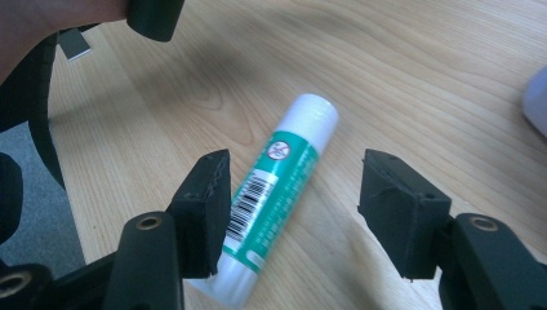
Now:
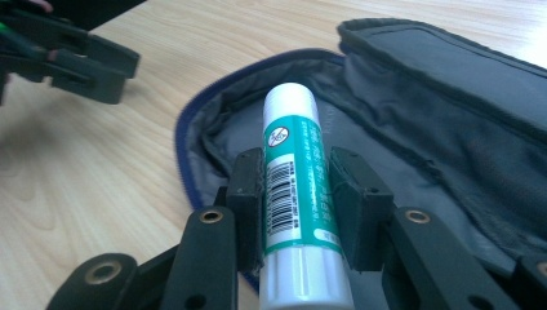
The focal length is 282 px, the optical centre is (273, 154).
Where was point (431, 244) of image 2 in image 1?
on the gripper
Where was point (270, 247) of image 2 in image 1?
moved
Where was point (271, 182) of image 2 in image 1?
moved
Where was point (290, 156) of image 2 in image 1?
moved
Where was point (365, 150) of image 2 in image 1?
out of view
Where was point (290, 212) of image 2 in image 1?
moved
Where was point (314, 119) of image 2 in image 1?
moved
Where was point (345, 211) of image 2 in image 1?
on the gripper
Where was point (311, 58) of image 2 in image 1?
out of view
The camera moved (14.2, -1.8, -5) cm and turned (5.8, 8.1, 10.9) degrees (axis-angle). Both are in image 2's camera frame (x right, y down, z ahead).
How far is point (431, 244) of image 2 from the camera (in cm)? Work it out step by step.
Match in image 1: it moves with the camera, so can't triangulate
Estimated depth ≈ 5.8 cm
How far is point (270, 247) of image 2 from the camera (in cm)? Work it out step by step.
Match in image 1: it moved, so can't triangulate
Estimated depth ≈ 7.4 cm
